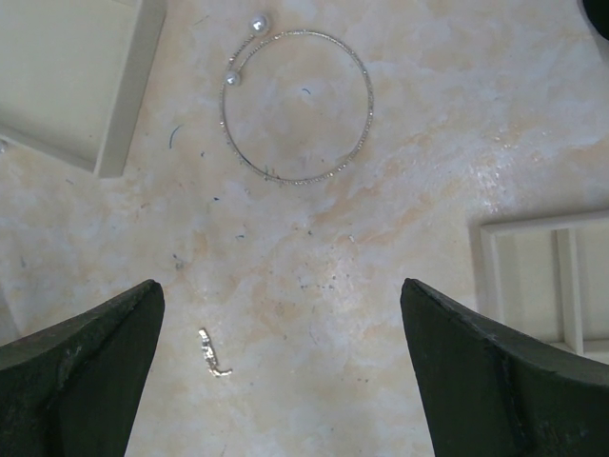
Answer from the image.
<question>What advance is still needed to bring the fingertips level with the beige tray at column 32, row 67 in inches?</question>
<answer>9</answer>
<question>Measure the sideways offset of the beige tray at column 32, row 67 from the jaws. Measure in inches.</question>
<answer>8 left</answer>
